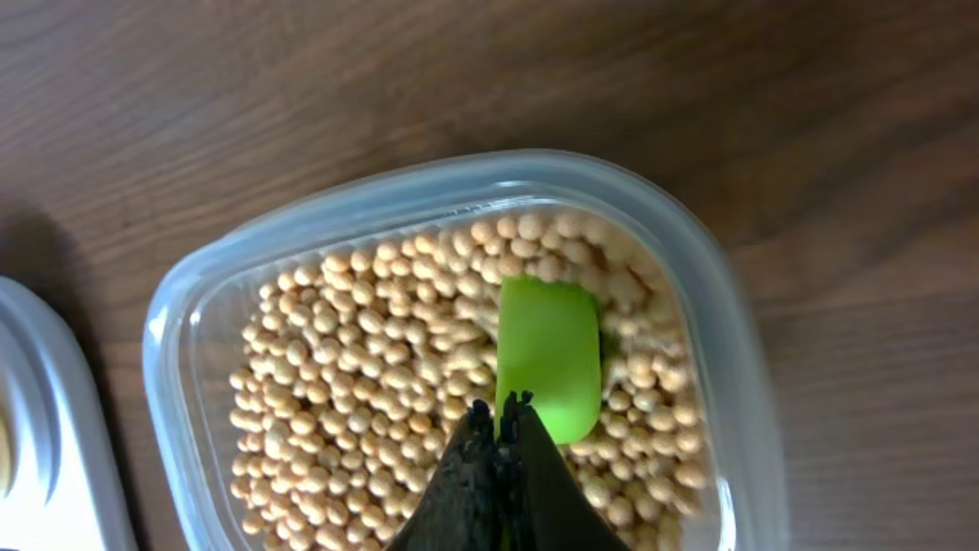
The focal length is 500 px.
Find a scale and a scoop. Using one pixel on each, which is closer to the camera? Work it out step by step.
Scale: at (63, 504), depth ≈ 26.5 cm
Scoop: at (548, 365), depth ≈ 11.1 cm
Compare the depths: 11.1 < 26.5
Closer: scoop
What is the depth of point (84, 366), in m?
0.267
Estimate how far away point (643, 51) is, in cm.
15.1
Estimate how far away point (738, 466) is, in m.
0.091
